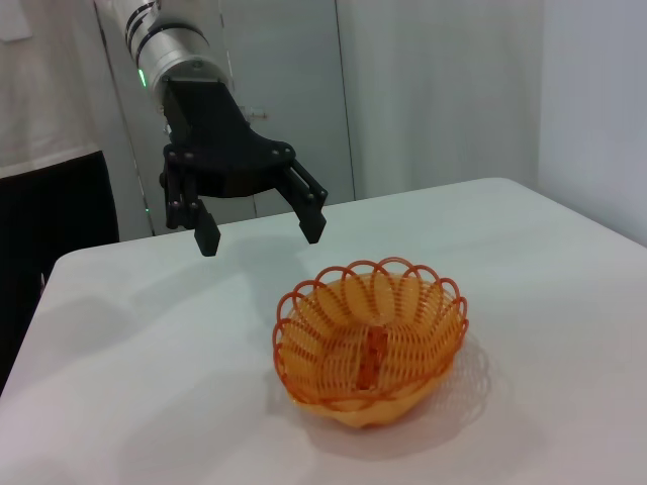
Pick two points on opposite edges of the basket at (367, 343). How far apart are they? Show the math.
True size ≈ 13.6 cm
Edge pixels: (274, 352), (464, 333)
Size in pixels = √((464 - 274)² + (352 - 333)²) = 191 px
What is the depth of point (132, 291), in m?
0.645
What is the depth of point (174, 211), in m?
0.391
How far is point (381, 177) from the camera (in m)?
1.935
